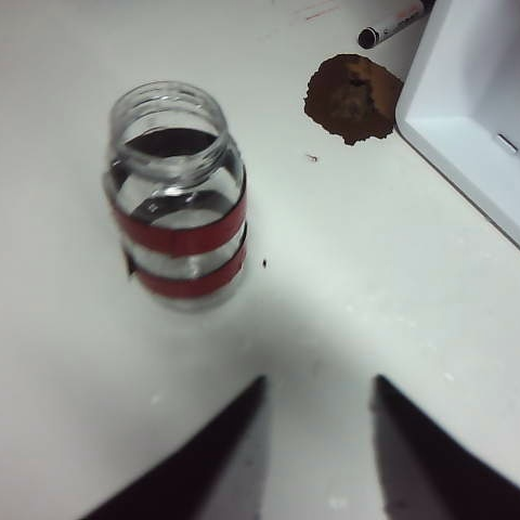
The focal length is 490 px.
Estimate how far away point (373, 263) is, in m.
0.328
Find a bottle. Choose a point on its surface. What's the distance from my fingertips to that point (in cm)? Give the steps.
Where the fingertips would meet: pixel (266, 450), depth ≈ 9.6 cm
Bottle: pixel (174, 179), depth ≈ 19.9 cm
Forward = object depth - fingertip depth = 19.9 - 9.6 = 10.3 cm
Right of the fingertips ≈ -4.7 cm
Down from the fingertips ≈ -6.9 cm
Total distance = sqrt(forward^2 + right^2 + down^2) = sqrt(10.3^2 + (-4.7)^2 + (-6.9)^2) = 13.3 cm
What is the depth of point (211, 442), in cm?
7.9
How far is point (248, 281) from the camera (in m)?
0.308
